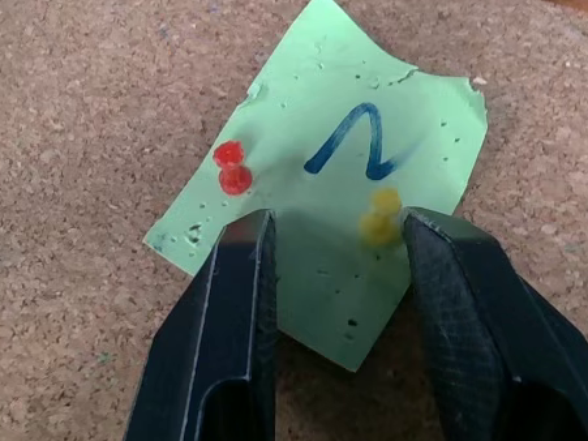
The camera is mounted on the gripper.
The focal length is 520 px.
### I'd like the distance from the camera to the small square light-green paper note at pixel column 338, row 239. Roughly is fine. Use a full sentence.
From where the picture was taken, the small square light-green paper note at pixel column 338, row 239 is about 11 centimeters away.

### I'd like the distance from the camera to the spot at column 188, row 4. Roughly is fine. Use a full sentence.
From where the picture was taken, the spot at column 188, row 4 is about 14 centimeters away.

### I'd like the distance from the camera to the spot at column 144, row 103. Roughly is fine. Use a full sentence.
From where the picture was taken, the spot at column 144, row 103 is about 13 centimeters away.

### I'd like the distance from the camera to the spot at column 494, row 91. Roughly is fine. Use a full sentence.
From where the picture was taken, the spot at column 494, row 91 is about 13 centimeters away.

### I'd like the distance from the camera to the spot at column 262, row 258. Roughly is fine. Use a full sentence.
From where the picture was taken, the spot at column 262, row 258 is about 8 centimeters away.

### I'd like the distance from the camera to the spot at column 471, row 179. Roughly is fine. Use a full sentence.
From where the picture was taken, the spot at column 471, row 179 is about 12 centimeters away.

